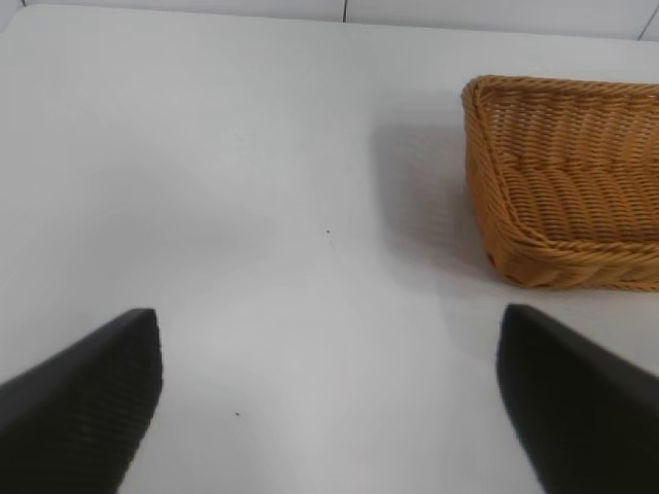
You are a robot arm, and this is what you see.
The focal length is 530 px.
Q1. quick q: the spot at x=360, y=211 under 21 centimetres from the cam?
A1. no

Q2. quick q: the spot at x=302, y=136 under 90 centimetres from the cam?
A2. yes

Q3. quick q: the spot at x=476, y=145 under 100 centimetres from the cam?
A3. yes

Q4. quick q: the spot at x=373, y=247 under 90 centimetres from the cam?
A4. yes

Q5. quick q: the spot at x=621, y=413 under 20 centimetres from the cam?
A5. yes

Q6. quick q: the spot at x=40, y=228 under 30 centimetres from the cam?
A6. no

